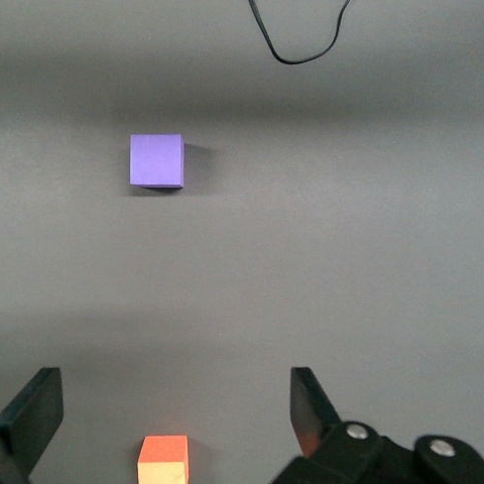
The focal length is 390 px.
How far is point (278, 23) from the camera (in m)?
0.50
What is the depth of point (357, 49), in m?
0.50
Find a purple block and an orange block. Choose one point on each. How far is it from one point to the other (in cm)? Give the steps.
Purple block: pixel (156, 153), depth: about 46.1 cm
Orange block: pixel (163, 461), depth: about 49.4 cm
Difference across the image: about 38.4 cm
Depth difference = 49.4 - 46.1 = 3.3 cm
Distance = sqrt(difference across the image^2 + depth difference^2) = sqrt(38.4^2 + 3.3^2) = 38.5 cm
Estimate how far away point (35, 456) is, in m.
0.13
